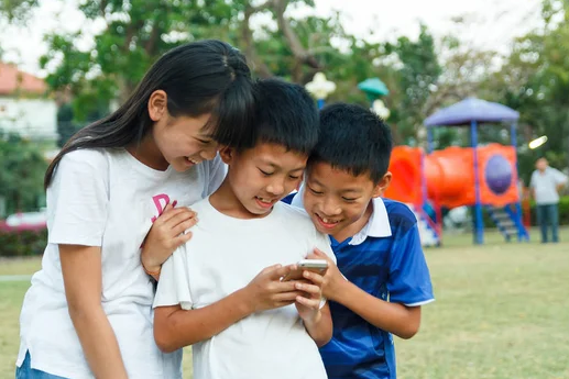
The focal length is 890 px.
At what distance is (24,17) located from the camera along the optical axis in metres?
20.0

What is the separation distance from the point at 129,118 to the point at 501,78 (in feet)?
87.9

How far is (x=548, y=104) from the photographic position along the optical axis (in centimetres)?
2858

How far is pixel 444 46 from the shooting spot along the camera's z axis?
28372mm

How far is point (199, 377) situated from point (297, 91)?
0.68 metres

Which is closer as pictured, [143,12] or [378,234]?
[378,234]

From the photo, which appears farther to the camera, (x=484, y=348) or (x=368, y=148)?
(x=484, y=348)

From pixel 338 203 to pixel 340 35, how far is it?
18.9 metres

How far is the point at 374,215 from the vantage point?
85.0 inches

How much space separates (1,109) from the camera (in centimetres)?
3708

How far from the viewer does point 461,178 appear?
57.7 feet

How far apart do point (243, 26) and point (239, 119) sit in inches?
617

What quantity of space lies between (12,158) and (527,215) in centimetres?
1675

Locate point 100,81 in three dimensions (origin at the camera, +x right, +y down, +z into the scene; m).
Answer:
(-3.95, -2.32, 19.01)

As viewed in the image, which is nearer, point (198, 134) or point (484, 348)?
point (198, 134)

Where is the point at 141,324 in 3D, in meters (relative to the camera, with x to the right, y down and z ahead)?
(-0.31, 0.30, 1.94)

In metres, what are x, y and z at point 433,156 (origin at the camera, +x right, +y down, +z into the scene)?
(2.99, -0.66, 17.87)

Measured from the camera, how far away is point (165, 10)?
18.0 metres

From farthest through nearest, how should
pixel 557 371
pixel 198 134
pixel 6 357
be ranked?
pixel 6 357 > pixel 557 371 > pixel 198 134

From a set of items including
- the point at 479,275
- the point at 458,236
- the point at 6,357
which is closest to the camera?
the point at 6,357

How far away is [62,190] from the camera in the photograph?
1.91 m

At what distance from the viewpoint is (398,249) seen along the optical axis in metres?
2.17

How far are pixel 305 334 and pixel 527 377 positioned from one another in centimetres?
333
